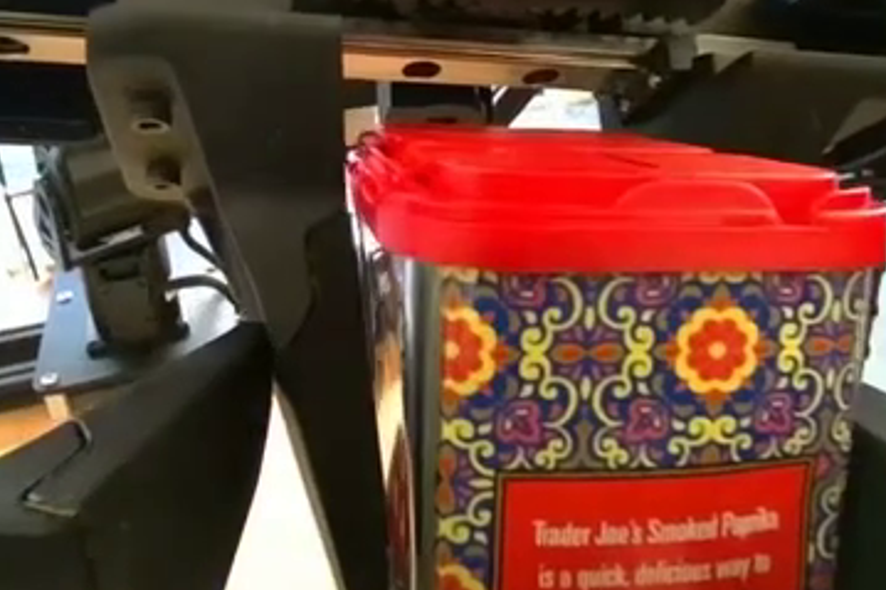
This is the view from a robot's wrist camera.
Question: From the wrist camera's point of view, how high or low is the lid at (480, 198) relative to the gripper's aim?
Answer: Offset is 34 mm up.

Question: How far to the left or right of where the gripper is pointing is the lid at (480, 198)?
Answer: 4 mm to the left, more or less.

